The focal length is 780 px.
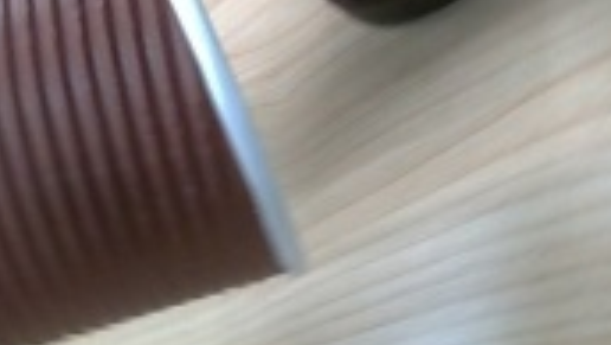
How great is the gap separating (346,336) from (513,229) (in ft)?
0.196

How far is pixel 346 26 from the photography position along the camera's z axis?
0.292m

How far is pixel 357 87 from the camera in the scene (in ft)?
0.892

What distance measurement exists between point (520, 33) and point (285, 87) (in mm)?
110

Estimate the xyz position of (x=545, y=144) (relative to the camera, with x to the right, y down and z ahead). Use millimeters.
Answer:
(61, -8, 202)

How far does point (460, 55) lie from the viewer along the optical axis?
9.41 inches

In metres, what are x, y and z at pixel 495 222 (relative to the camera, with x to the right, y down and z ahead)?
(0.049, 0.013, 0.204)

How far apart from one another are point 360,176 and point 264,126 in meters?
0.068

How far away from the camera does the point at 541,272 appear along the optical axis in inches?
7.41

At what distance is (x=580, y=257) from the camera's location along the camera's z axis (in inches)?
7.17

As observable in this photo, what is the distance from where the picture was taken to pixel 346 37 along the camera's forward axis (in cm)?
28.9

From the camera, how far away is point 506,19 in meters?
0.230

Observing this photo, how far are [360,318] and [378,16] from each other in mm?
106

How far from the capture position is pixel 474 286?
0.660 ft

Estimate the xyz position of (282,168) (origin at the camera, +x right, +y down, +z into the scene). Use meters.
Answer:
(-0.009, -0.002, 0.288)

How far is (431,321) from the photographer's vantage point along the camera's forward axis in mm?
207
